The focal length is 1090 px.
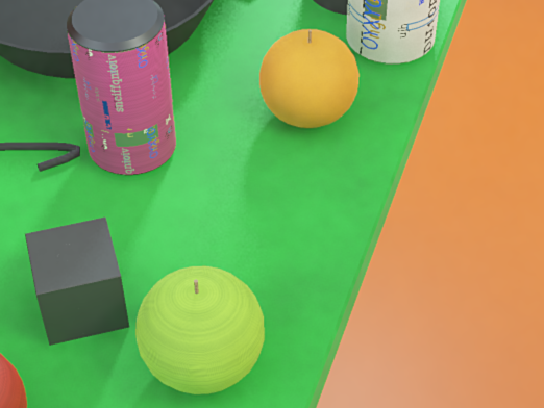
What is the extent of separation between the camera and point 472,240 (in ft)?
5.38

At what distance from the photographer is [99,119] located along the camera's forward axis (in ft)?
2.52

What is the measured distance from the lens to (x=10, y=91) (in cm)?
87.5

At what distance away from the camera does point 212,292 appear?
63.7cm

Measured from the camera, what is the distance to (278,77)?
79.9 cm

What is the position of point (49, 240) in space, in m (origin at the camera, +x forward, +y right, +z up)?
(0.691, -0.141, -0.023)

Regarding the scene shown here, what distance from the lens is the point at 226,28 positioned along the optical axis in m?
0.93

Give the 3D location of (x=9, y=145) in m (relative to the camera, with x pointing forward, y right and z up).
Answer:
(0.822, -0.197, 0.044)

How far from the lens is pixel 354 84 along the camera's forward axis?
2.669ft

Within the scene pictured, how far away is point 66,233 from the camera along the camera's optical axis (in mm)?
696

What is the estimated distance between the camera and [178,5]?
94.6 centimetres

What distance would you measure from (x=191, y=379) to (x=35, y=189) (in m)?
0.24

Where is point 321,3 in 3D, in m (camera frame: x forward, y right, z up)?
(0.947, 0.042, 0.172)
